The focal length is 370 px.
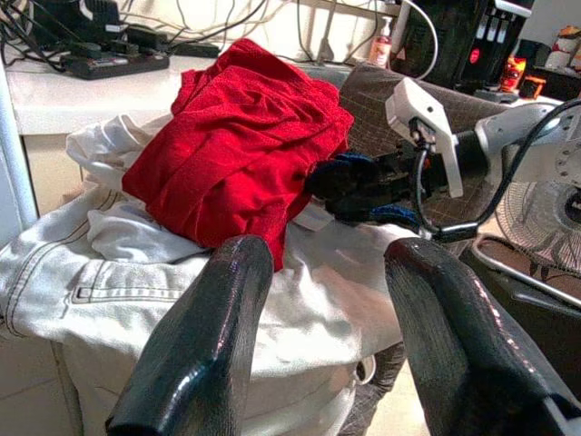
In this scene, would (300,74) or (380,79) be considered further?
(380,79)

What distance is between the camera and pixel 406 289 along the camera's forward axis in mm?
89

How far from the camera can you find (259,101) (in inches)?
13.02

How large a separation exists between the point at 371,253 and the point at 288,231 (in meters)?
0.083

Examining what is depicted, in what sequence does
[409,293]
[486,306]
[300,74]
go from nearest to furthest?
[486,306] < [409,293] < [300,74]

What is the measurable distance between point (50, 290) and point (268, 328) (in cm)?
14.7

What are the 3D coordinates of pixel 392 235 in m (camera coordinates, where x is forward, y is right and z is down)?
(0.371, 0.099, 0.018)

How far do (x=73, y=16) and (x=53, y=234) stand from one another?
0.720 m

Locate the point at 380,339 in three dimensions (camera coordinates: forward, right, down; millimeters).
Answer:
(290, 68, 95)

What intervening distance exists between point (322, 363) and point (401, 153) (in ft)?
0.595

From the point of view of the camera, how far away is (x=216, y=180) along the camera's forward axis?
27.2cm

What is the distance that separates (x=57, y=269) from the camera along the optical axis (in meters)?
0.250

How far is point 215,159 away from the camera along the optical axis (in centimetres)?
27.8

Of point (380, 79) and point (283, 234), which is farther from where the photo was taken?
point (380, 79)

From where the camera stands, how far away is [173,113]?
0.323m

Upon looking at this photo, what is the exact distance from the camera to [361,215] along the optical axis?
0.364m

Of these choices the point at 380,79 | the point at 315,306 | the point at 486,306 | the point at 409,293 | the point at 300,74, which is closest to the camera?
the point at 486,306

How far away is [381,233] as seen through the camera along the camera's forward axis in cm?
37.2

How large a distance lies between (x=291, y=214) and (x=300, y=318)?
10.5 cm

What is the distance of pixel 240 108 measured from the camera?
1.052ft

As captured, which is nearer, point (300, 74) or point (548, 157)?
point (548, 157)

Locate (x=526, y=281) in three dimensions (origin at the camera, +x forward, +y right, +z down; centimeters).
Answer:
(113.4, 71.3, 19.5)

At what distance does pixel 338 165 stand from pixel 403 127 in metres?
0.065
